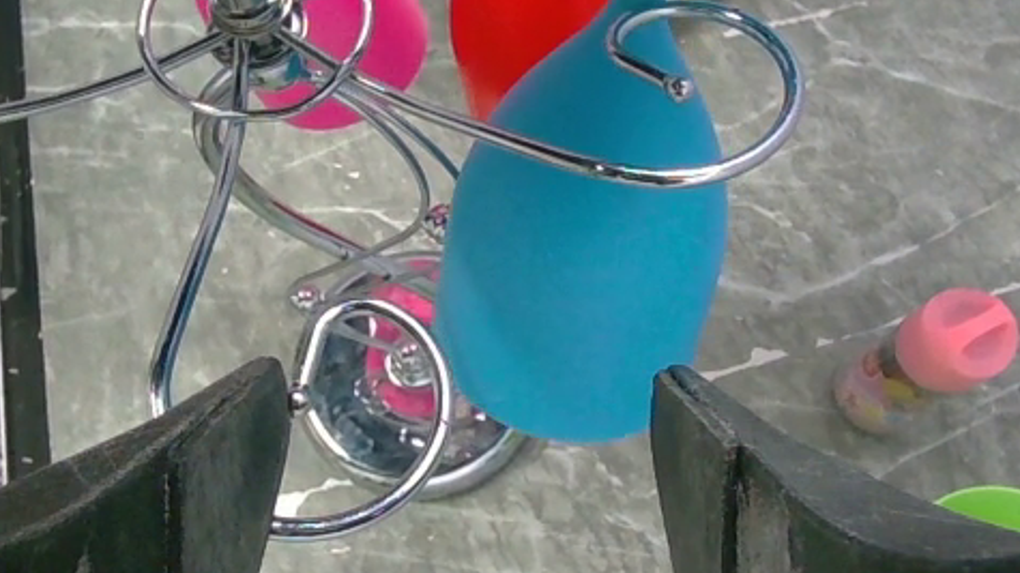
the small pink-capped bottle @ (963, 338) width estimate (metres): 0.038
